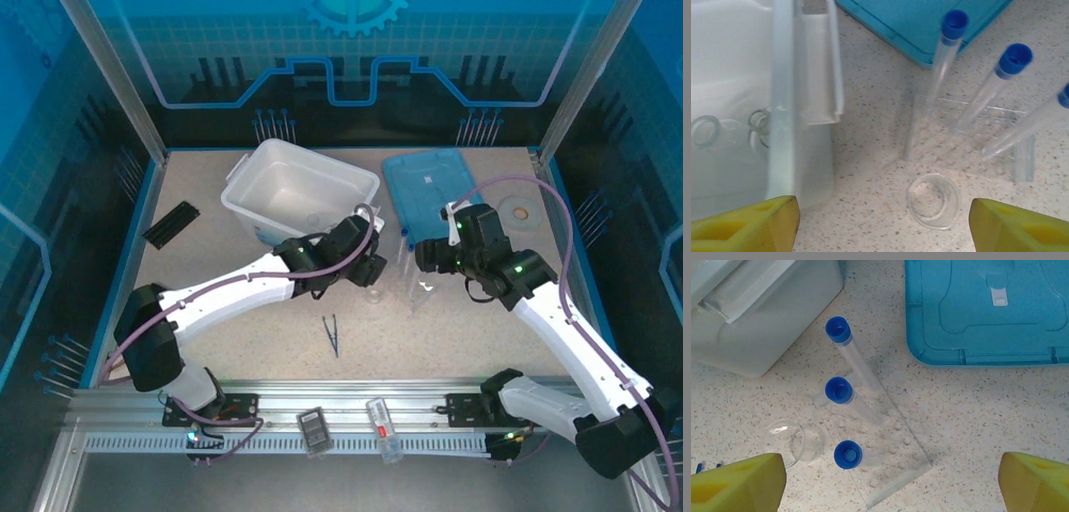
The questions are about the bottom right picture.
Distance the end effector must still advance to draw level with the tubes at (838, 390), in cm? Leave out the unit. 7.1
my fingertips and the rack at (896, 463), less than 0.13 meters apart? no
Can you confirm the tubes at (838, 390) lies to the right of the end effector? no
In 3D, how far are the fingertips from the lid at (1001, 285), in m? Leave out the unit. 0.329
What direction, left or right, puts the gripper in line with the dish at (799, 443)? left
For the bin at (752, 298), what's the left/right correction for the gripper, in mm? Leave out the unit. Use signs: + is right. -117
